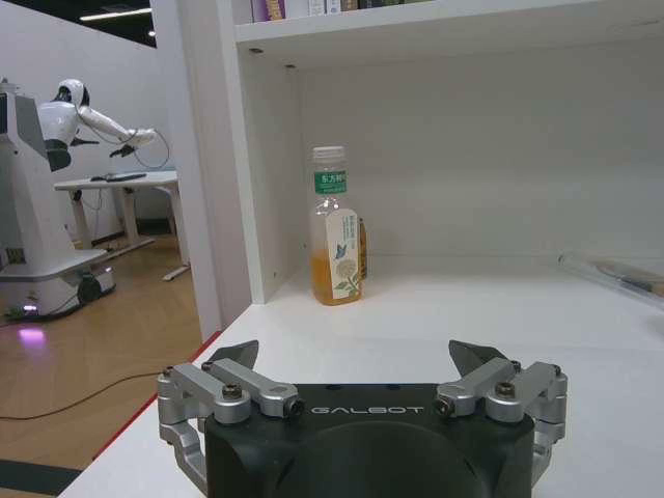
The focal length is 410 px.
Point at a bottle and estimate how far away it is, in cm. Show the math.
Location: (333, 220)
Opposite edges: (330, 146), (337, 304)
Apparent span = sqrt((337 - 330)**2 + (304 - 146)**2) = 158 px
Actual span ~ 20.2 cm
Depth = focal length * actual span / apparent span = 410 * 20.2 / 158 = 52.4 cm
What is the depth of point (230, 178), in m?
0.78
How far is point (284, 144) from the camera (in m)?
0.63
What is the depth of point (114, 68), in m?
4.42
